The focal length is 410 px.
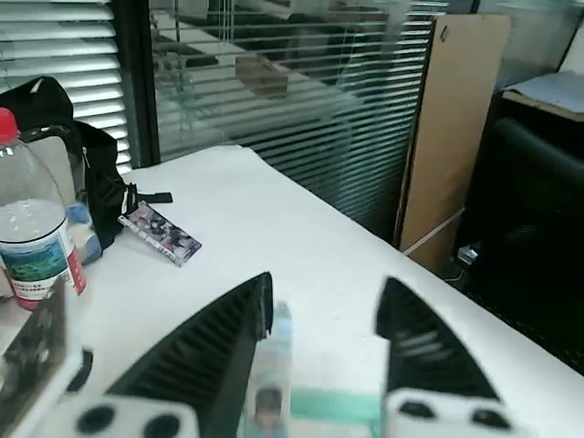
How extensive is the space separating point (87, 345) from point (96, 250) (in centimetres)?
12.1

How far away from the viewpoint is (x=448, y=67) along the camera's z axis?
989mm

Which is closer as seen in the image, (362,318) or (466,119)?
(362,318)

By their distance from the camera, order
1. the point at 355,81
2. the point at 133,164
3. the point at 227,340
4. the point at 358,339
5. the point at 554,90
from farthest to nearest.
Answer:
the point at 554,90, the point at 355,81, the point at 133,164, the point at 358,339, the point at 227,340

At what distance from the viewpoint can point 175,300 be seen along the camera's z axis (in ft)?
1.514

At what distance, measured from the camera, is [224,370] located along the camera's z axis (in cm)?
9.1

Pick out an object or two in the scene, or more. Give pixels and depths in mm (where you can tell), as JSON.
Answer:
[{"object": "black bag", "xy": [88, 155], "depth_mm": 448}, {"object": "black chair", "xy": [538, 219], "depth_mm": 531}, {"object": "brown board", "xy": [453, 138], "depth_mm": 1144}, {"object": "water bottle", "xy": [31, 228]}, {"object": "printed card", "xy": [161, 234], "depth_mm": 521}]

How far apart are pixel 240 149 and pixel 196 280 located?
1.118 feet

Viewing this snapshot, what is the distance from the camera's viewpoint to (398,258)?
1.830ft

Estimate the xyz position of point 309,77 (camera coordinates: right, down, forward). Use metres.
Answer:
(0.015, -0.290, 0.841)

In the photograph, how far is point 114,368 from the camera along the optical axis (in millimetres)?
390

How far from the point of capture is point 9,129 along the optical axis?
1.042 ft

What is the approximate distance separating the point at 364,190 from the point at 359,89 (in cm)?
28.7

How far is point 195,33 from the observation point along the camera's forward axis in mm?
651

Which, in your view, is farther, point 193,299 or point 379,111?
point 379,111

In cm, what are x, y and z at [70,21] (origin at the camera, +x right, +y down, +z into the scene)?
(-30.8, -26.3, 54.7)

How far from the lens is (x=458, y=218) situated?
1403mm

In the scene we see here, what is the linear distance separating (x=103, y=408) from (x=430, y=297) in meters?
0.476
